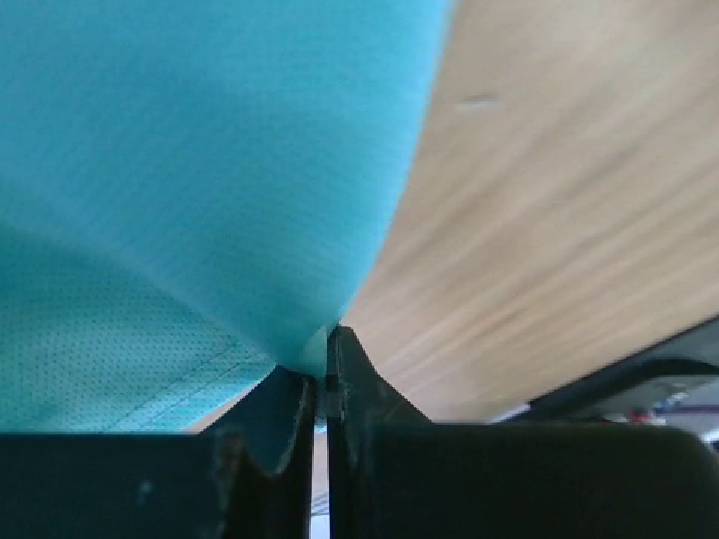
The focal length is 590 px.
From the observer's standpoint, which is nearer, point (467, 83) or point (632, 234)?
point (467, 83)

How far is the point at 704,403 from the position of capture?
1.192ft

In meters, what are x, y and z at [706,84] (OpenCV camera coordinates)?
(0.062, -0.033, 0.105)

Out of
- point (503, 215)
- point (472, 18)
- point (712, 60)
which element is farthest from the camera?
point (503, 215)

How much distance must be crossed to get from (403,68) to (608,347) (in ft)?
0.699

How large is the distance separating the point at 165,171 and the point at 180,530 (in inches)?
3.36

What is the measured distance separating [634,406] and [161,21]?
0.350m

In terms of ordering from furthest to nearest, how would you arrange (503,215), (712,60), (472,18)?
(503,215) > (712,60) > (472,18)

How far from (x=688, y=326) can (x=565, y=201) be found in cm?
17.1

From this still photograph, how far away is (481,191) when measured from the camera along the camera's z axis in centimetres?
12.0

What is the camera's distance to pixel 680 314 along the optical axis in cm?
24.3

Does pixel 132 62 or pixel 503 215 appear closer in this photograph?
pixel 132 62

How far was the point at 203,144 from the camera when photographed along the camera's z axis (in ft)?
0.334

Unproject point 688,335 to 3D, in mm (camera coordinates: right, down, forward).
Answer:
(148, 30, 270)

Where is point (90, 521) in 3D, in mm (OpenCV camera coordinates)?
(-14, 13, 30)

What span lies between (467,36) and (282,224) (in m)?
0.055

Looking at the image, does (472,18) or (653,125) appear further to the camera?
(653,125)

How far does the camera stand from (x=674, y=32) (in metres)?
0.091

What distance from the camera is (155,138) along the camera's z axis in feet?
0.326

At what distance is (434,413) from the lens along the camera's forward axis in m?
0.306

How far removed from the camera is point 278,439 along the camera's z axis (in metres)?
0.076

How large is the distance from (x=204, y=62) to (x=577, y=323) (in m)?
0.175

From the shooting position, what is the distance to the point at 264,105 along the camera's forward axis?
3.83 inches
